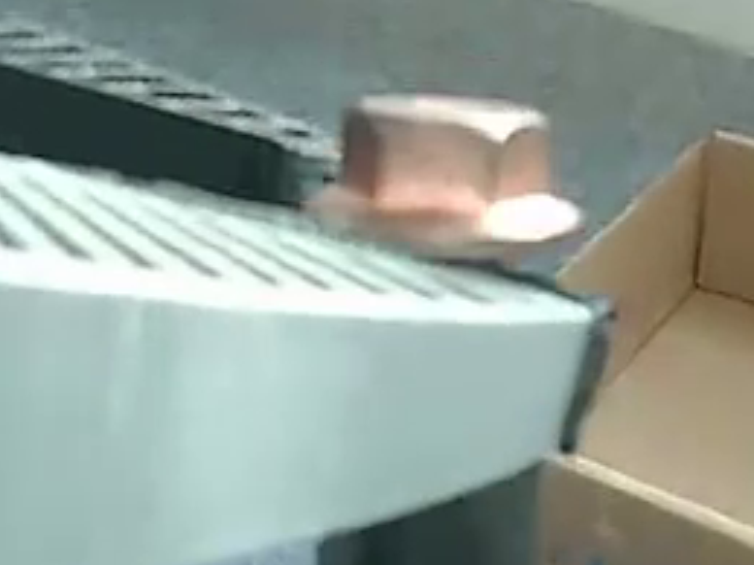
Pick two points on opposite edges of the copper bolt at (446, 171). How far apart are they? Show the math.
Physical size ≈ 1.2 cm
Opposite edges: (441, 254), (452, 97)
Size in the image = √((452 − 441)² + (254 − 97)²) = 157 px
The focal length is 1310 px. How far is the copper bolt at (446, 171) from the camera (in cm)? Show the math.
Depth = focal length × physical size / size in the image = 1310 × 1.2 / 157 = 10.0 cm
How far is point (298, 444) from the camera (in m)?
0.066
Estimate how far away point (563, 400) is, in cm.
8.8
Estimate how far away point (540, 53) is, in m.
0.564
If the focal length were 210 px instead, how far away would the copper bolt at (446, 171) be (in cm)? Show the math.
Depth = focal length × physical size / size in the image = 210 × 1.2 / 157 = 1.6 cm
